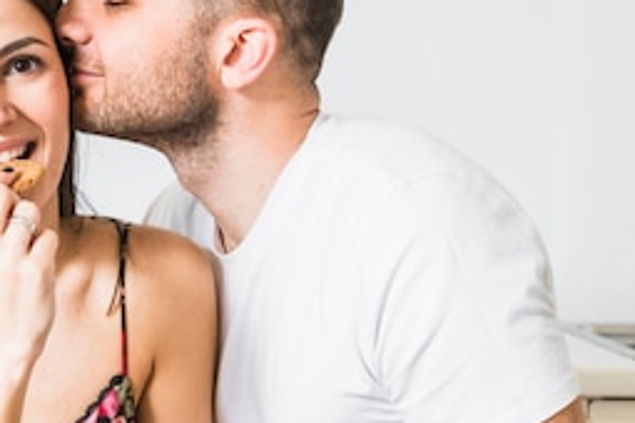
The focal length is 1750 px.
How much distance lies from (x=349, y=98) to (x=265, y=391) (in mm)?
1496

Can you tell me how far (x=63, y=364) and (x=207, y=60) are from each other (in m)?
0.39

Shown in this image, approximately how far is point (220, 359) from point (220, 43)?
353 mm

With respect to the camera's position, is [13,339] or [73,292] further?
[73,292]

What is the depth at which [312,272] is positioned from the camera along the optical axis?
1.82 metres

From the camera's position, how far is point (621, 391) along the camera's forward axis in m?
2.68

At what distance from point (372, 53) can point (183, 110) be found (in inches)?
53.8

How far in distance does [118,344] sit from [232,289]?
16cm

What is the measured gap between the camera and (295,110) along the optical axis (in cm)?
199

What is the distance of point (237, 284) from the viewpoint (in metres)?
1.92

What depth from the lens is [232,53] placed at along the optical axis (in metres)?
1.97

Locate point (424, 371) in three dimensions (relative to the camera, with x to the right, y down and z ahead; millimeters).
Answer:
(103, 156, 1715)

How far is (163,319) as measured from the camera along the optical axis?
186cm

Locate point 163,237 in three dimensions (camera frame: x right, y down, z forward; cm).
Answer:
(-17, 3, 193)

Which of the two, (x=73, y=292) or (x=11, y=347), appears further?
(x=73, y=292)

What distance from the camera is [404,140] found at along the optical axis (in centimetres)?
185

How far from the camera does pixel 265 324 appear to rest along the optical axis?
6.12 feet

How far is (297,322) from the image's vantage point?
1.83 m

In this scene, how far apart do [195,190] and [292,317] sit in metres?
0.24

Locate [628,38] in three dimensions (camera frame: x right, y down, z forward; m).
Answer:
(0.57, -0.32, 3.33)
